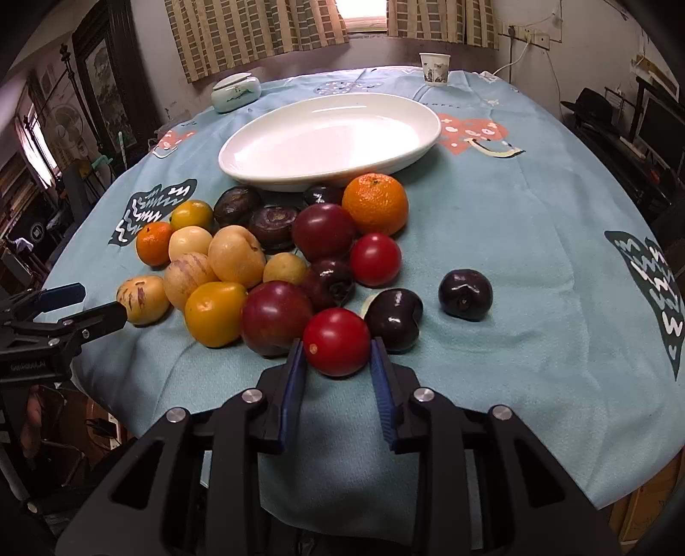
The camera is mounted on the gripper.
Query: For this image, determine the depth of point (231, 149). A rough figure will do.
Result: Close to 28 cm.
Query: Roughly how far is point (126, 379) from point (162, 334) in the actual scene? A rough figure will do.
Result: About 5 cm apart.
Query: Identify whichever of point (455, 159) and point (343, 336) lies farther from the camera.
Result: It's point (455, 159).
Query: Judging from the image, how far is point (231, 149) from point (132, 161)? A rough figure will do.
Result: Somewhere around 170 cm.
